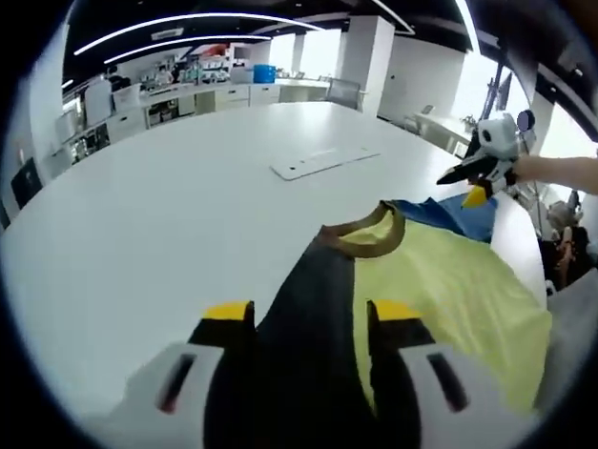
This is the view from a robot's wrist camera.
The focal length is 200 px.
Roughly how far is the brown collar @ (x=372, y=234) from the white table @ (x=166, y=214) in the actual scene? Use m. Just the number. 0.278
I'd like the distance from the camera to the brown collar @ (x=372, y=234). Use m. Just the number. 0.238
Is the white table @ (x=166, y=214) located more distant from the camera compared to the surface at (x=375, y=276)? Yes.
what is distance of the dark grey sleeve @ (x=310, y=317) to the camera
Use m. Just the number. 0.159
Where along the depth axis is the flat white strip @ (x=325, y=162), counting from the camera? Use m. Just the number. 0.381
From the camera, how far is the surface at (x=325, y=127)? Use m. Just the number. 0.567
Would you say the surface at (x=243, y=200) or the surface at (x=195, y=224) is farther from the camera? surface at (x=243, y=200)
